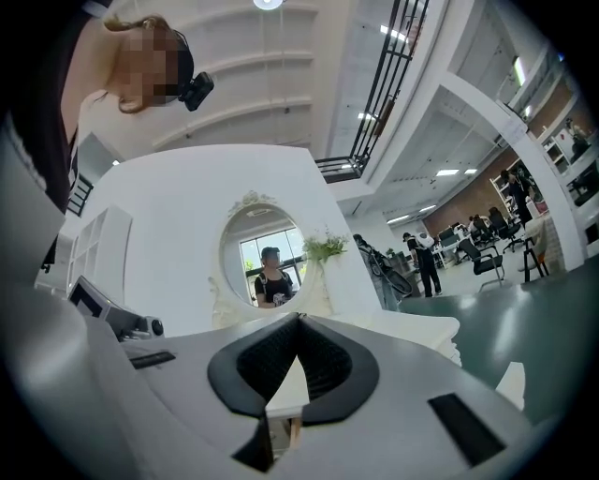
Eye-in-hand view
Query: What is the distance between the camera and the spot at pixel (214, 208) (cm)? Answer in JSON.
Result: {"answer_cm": 80.7}
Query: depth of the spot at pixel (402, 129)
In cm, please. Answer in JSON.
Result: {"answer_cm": 151.4}
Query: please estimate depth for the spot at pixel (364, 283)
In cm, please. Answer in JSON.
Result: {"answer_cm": 67.3}
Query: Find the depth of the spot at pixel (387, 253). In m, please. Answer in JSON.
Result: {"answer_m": 3.294}
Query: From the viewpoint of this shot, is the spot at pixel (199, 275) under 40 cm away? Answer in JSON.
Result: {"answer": false}
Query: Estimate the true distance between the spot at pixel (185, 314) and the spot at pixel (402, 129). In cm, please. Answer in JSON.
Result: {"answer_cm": 308.7}
